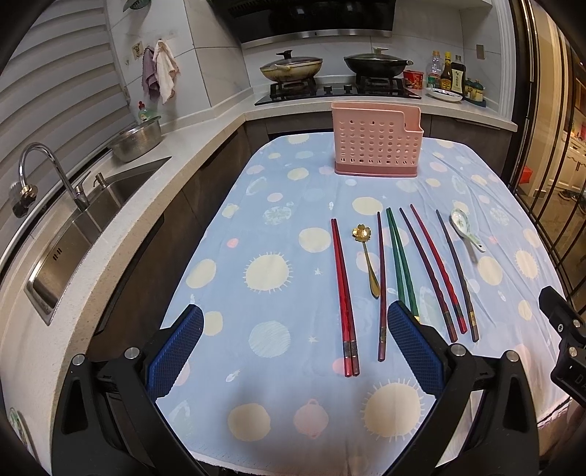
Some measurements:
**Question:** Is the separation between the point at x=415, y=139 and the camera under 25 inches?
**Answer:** Yep

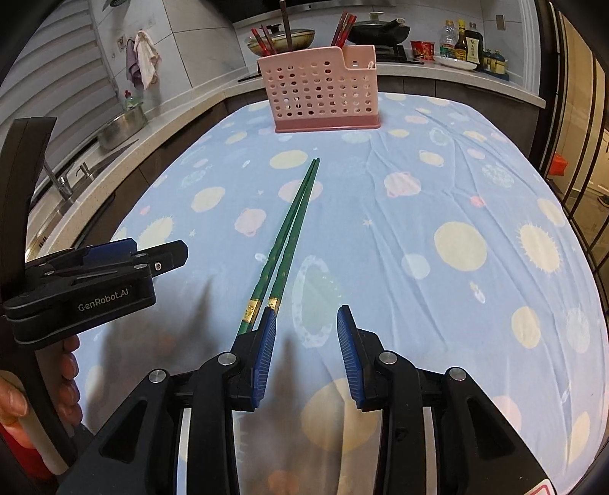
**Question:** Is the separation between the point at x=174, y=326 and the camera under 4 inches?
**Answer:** Nope

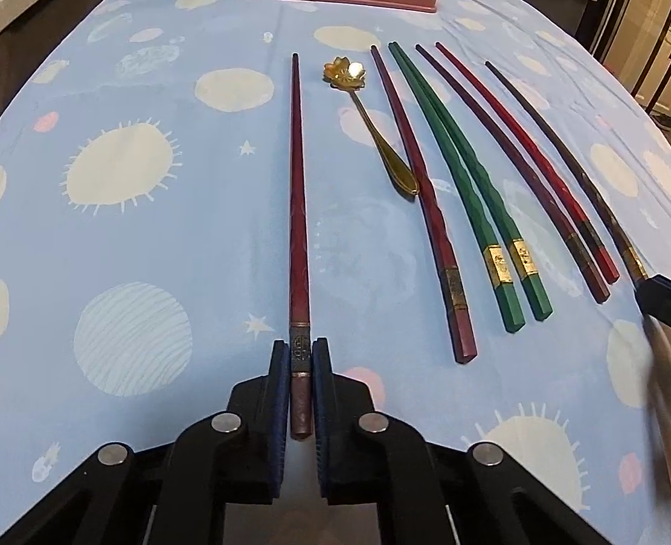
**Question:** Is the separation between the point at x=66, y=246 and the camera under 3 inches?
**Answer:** Nope

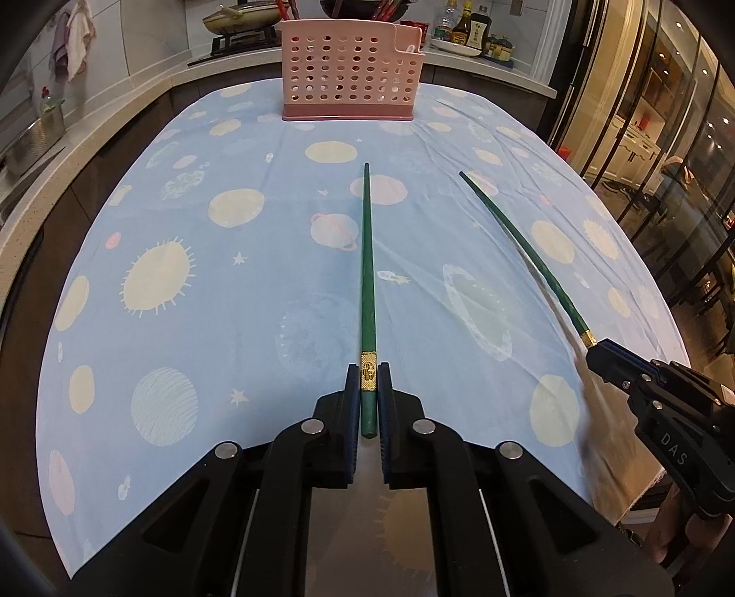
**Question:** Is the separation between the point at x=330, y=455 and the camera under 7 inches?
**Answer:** Yep

